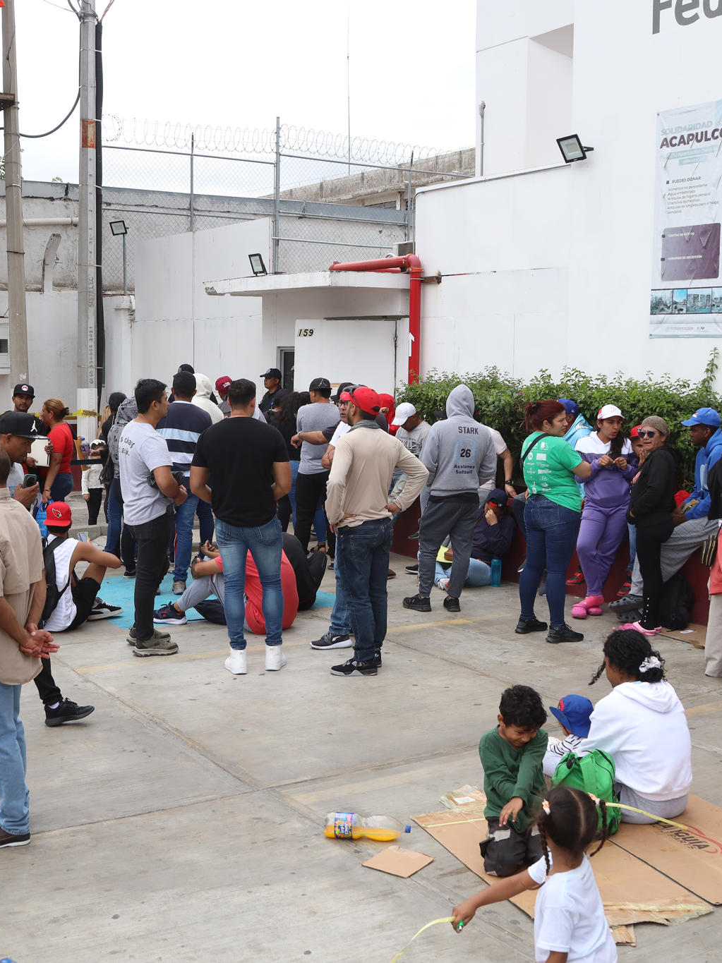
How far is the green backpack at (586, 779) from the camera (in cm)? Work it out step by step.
Opposite edges: (605, 751), (605, 835)
Real size: about 36.6 cm
Size in the image = 835 - 751 = 84 px
Focal length: about 1050 px
Depth = focal length * real size / size in the image = 1050 * 36.6 / 84 = 457.5 cm
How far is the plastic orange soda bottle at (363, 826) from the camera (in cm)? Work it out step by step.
Opposite edges: (325, 824), (403, 829)
Real size: about 34.3 cm
Size in the image = sqrt((403 - 325)^2 + (829 - 824)^2) = 78 px
Depth = focal length * real size / size in the image = 1050 * 34.3 / 78 = 461.7 cm
